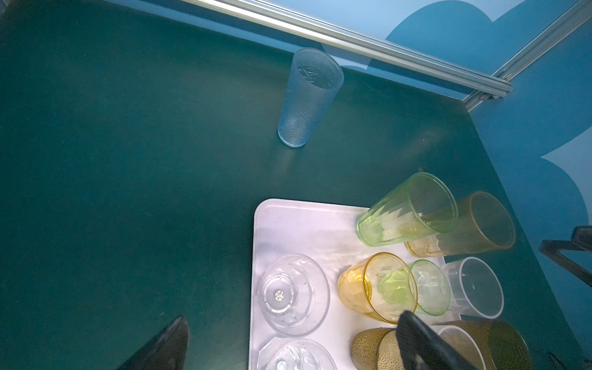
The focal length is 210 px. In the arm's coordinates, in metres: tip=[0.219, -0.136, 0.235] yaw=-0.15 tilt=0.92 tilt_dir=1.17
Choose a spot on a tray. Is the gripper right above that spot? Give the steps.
Tray: pixel (311, 229)
Going straight down, the gripper lands at: (240, 310)
Offset right in the image ≈ 0.109 m
Offset up in the image ≈ 0.116 m
Image right, in the arm's axes = (cos(yaw), sin(yaw)) = (cos(-0.15), sin(-0.15)) = (0.989, -0.149)
Image up, in the arm's axes = (-sin(yaw), cos(yaw)) = (0.149, 0.989)
Move = offset right · image right + offset up · image up = 0.109 · (0.989, -0.149) + 0.116 · (0.149, 0.989) = (0.125, 0.098) m
Target = tip + move = (0.219, -0.136) + (0.125, 0.098) = (0.344, -0.038) m
Distance to move = √(0.125² + 0.098²) = 0.159 m
Lined up (within 0.02 m)? 0.159 ≥ 0.02, so no
